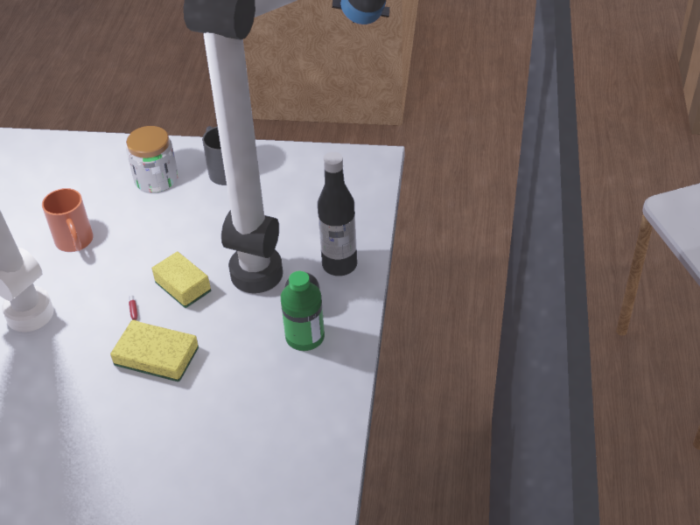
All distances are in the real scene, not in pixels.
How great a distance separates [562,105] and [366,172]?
2.493ft

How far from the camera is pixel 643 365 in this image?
2635 mm

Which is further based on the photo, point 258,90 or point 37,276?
point 258,90

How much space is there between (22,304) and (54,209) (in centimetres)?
21.8

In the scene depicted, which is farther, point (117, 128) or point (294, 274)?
point (117, 128)

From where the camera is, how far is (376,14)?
1813 mm

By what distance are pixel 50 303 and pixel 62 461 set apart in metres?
0.295

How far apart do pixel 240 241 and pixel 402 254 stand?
4.505 ft

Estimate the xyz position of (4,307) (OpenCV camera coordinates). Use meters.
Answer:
(-0.553, 0.072, 1.635)

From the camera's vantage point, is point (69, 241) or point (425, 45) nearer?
point (69, 241)

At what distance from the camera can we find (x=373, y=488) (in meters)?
2.410

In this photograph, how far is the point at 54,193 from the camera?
174.9cm

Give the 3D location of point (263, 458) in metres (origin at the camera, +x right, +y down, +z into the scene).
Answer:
(-0.123, 0.281, 1.459)

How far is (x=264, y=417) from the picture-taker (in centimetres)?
150.9

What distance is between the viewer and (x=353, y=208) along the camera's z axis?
1.619 meters

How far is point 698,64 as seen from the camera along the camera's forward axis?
3226mm

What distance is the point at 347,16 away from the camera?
5.997ft
